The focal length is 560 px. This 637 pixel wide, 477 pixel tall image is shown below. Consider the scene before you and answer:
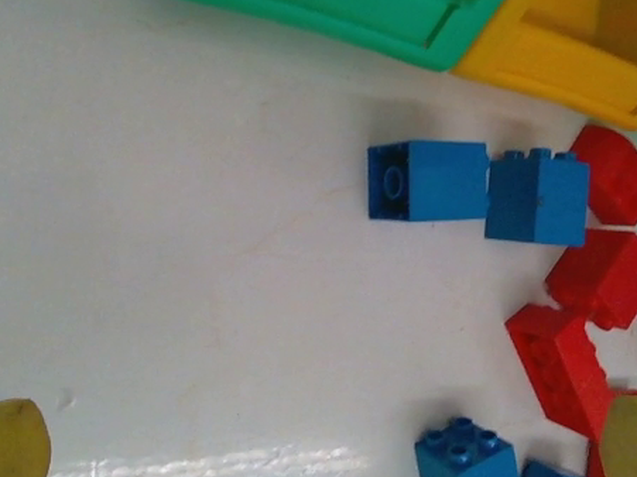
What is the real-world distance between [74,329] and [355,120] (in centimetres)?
13.7

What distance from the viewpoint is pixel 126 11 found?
0.633 feet

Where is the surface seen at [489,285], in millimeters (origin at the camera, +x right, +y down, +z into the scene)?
(84, 23, 273)

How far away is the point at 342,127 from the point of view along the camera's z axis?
0.764ft

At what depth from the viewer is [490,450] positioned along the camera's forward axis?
0.802 ft

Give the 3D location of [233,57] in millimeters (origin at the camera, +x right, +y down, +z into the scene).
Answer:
(-33, -70, 211)

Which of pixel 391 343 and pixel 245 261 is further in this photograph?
pixel 391 343

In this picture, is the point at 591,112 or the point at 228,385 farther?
the point at 591,112

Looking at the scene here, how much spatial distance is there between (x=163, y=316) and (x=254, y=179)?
0.205 feet

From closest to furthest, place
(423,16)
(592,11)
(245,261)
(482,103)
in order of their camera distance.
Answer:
(423,16) < (245,261) < (482,103) < (592,11)

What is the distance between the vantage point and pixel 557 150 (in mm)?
288

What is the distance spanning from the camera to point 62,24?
0.184 m

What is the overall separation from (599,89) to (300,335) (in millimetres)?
170

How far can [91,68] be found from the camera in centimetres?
18.9

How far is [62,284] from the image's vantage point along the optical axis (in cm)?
19.1

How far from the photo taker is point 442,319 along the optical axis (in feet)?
0.861

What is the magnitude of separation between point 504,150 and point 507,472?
0.148 meters

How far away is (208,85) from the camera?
0.680ft

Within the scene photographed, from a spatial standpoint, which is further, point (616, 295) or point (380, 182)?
point (616, 295)

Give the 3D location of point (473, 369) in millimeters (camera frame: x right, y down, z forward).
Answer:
(76, 64, 273)

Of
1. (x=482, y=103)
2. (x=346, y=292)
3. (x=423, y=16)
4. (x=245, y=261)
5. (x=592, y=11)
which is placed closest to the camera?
(x=423, y=16)

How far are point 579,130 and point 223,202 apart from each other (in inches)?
7.80

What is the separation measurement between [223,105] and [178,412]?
0.118 metres
